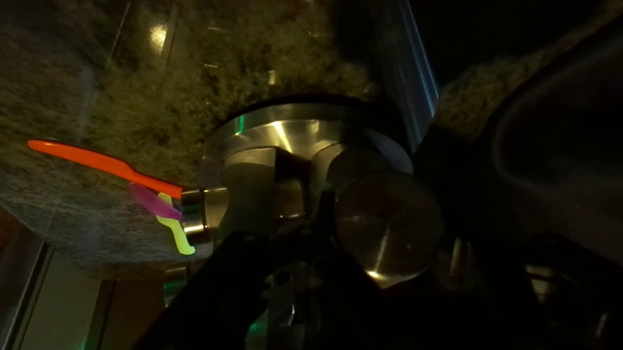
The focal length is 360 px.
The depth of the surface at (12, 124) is 274 mm.
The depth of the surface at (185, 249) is 508 mm.
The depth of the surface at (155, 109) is 268 mm.
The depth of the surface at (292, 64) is 239 mm.
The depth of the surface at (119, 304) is 610 mm.
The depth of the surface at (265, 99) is 265 mm.
